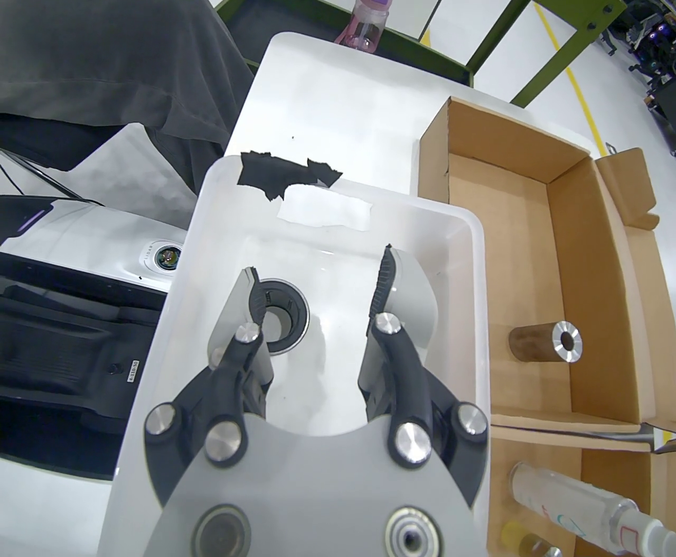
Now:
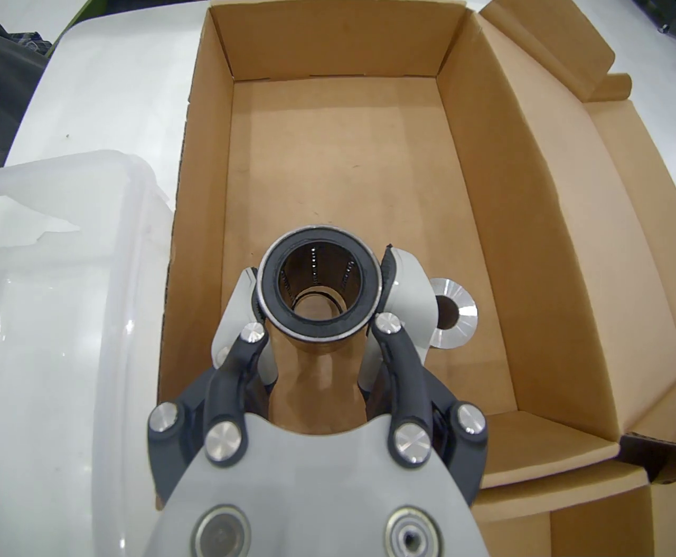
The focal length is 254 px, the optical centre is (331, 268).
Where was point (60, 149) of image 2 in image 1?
[286, 146]
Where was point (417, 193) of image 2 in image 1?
[531, 262]
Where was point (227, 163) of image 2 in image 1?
hidden
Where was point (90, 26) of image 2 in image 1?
[297, 40]
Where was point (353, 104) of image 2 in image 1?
[497, 188]
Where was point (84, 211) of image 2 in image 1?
[396, 228]
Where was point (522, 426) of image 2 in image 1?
[583, 417]
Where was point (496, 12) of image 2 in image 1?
[604, 164]
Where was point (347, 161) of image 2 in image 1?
[493, 227]
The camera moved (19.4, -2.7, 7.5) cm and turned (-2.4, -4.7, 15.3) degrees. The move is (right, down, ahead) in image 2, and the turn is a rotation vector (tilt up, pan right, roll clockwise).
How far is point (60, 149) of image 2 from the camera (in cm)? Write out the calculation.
In image 1: (286, 146)
Lens distortion: too large to triangulate
Depth ≈ 22.4 cm
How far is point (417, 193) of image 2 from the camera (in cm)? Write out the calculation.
In image 1: (531, 262)
Lens distortion: too large to triangulate
Depth ≈ 21.2 cm
